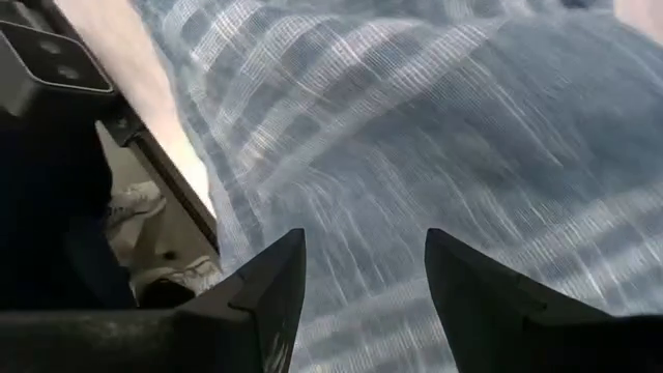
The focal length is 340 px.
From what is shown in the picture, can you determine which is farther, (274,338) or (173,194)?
(173,194)

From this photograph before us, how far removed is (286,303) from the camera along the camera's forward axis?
0.077 metres

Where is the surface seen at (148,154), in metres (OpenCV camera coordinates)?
(-0.117, -0.021, 0.212)

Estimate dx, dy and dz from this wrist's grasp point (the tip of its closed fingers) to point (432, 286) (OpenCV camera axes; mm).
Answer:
(18, 10, -13)

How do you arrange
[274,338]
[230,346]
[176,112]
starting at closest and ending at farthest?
[230,346] → [274,338] → [176,112]

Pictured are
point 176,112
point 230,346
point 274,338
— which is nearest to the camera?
point 230,346

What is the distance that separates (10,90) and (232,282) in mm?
188

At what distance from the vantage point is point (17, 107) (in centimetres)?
17.3

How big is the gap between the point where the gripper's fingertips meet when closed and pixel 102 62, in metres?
0.212

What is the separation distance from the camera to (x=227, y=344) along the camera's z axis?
4.7 centimetres

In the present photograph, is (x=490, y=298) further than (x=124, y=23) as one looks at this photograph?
No

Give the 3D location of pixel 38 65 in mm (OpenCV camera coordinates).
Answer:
(-155, -64, 176)

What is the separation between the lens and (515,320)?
0.196ft

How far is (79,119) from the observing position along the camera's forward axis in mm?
205

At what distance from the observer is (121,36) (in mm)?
206

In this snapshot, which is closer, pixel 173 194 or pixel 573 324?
pixel 573 324

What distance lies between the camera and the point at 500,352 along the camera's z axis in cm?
6.4

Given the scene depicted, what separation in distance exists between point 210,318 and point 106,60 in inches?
9.17

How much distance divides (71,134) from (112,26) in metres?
0.073

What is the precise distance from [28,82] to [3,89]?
0.040 feet

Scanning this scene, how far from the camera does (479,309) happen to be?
7.2cm

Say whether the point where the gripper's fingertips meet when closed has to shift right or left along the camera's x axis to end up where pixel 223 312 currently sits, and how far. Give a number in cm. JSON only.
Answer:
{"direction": "left", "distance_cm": 2.9}

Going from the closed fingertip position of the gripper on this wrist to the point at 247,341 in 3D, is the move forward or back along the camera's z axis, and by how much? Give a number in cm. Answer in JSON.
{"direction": "back", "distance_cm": 5.5}

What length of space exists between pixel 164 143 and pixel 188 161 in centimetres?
2.0

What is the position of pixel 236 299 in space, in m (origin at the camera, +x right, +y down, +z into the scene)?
(-0.018, 0.021, 0.062)

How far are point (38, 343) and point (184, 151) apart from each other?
0.179 m

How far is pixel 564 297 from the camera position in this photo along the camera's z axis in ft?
0.208
